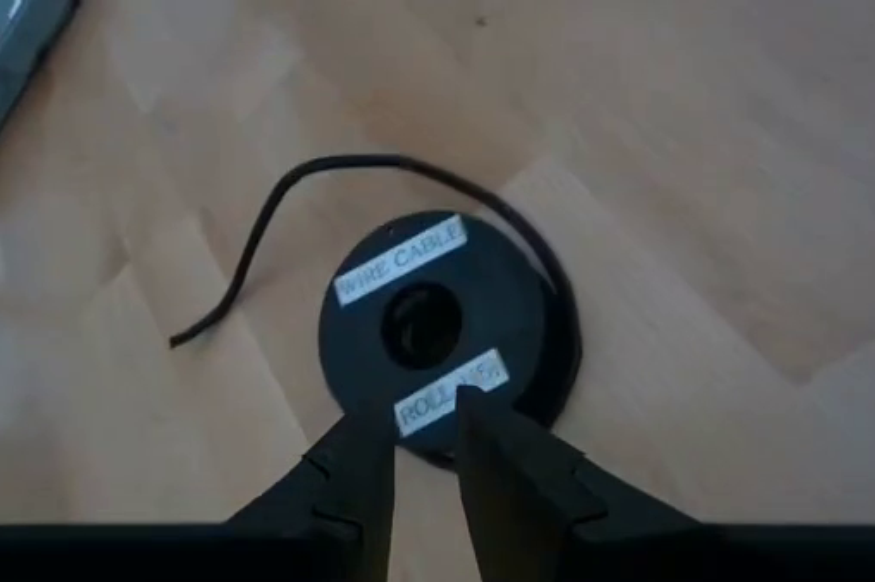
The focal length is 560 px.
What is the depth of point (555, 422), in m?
0.167
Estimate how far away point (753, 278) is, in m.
0.151
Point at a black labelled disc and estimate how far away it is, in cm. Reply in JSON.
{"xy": [446, 317], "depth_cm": 16.1}
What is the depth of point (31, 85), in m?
0.363
